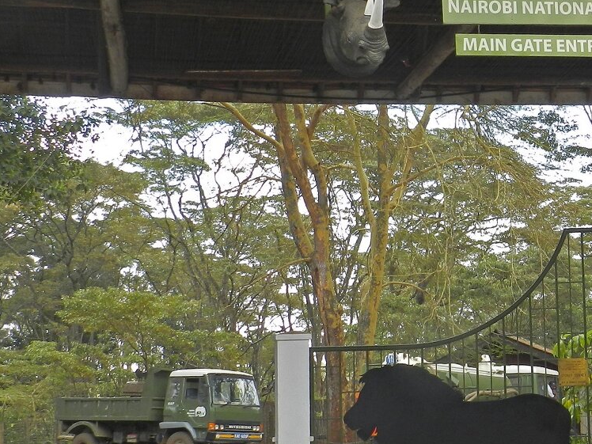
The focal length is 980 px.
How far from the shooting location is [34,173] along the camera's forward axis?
563 inches

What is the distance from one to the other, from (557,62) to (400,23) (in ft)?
7.81

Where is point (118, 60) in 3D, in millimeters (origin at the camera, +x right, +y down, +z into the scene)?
(-1777, -1613, 9861)

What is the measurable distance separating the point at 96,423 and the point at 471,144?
11102 mm

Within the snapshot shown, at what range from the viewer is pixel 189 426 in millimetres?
21852

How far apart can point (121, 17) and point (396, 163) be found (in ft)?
49.8

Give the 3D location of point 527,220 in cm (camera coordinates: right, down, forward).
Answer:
(544, -4, 2292)

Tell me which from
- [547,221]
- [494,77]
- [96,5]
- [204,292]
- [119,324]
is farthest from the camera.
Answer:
[204,292]

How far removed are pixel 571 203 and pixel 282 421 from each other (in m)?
18.5

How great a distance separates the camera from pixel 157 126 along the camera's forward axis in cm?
2834

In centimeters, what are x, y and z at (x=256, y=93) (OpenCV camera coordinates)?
(-44, -144, 1109)

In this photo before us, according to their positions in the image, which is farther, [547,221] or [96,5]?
[547,221]

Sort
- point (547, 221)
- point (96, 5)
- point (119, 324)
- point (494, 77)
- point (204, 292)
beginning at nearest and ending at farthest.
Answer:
point (96, 5)
point (494, 77)
point (547, 221)
point (119, 324)
point (204, 292)

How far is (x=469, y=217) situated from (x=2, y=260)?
17.2 meters

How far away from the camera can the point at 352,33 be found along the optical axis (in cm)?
789

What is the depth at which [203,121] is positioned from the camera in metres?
27.6

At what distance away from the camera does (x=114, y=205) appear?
33645 mm

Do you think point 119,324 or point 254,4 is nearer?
point 254,4

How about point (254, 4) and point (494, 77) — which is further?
point (494, 77)

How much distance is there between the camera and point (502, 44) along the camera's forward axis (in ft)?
24.2

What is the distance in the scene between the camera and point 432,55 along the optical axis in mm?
9948

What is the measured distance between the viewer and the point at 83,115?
51.5 feet

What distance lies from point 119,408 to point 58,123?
9417mm
